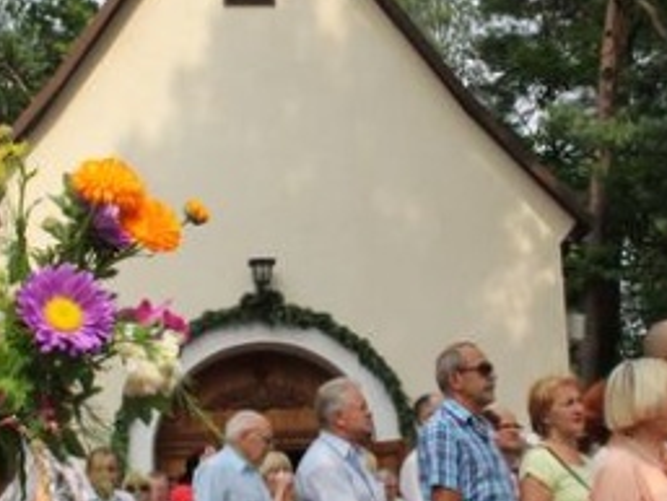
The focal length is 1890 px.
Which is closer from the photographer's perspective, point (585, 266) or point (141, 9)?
point (141, 9)

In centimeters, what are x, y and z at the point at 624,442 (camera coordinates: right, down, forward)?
(113, 75, 744)

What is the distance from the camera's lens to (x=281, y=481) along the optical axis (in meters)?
14.3

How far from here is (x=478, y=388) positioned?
955cm

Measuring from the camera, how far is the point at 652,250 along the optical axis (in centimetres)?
3242

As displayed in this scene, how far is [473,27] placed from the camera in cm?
5014

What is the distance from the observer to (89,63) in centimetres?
2226

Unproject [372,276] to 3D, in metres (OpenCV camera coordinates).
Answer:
(0.45, 0.30, 21.85)

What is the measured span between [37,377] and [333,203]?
2009 centimetres

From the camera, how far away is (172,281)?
21553 millimetres

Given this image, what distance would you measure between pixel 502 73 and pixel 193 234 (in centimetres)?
1595

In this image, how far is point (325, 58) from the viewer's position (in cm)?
2253

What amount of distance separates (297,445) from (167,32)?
516 centimetres

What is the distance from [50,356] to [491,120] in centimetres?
2042

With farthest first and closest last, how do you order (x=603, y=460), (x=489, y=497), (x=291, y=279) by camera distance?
1. (x=291, y=279)
2. (x=489, y=497)
3. (x=603, y=460)

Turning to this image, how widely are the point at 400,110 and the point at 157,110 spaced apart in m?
2.89

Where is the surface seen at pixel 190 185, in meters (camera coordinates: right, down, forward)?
(-1.67, -0.76, 22.12)

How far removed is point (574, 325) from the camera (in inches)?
1206

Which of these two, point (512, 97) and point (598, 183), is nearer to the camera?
point (598, 183)

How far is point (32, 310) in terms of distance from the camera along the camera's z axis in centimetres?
203

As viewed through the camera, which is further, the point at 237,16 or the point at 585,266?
the point at 585,266

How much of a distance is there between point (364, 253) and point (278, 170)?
141 cm

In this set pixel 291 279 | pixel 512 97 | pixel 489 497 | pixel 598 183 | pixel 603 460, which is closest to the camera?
pixel 603 460
